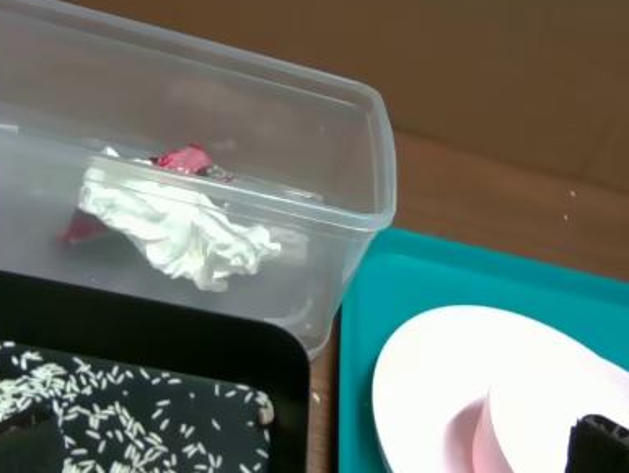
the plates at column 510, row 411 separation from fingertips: 185 mm
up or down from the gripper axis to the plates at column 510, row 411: down
